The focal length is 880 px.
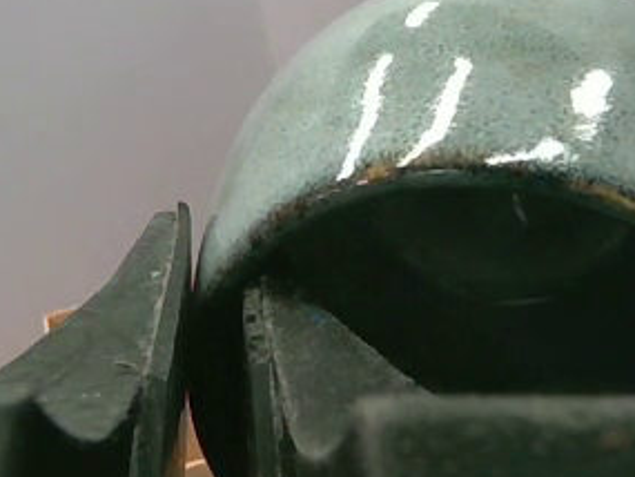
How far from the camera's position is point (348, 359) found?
9.2 centimetres

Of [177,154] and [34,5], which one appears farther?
[177,154]

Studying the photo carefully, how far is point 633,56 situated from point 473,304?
0.067 metres

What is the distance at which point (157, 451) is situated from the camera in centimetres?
8.5

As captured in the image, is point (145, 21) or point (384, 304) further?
point (145, 21)

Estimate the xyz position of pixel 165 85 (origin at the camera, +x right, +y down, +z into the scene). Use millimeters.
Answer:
(-142, -143, 802)

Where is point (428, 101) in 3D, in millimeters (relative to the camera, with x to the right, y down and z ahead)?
(14, -17, 110)

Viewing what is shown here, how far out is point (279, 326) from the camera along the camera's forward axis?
0.102 metres

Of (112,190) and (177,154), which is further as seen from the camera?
(177,154)

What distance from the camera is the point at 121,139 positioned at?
767 millimetres

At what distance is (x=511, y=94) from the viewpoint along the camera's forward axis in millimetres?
109

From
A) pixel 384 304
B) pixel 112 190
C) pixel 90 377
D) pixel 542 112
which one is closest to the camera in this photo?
pixel 90 377

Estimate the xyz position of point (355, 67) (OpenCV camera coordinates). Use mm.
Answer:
(5, -24, 122)

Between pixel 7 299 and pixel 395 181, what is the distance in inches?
24.97

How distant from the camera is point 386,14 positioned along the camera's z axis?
13.0cm

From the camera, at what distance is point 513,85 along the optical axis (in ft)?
0.360

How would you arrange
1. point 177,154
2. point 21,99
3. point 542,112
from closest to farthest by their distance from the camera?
point 542,112, point 21,99, point 177,154

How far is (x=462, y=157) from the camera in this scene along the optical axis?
0.336 ft

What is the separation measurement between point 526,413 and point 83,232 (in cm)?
73.1

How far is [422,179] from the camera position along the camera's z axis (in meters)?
0.104

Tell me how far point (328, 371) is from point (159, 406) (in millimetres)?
17

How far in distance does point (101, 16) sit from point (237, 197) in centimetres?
68.2

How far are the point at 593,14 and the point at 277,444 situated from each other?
0.078m
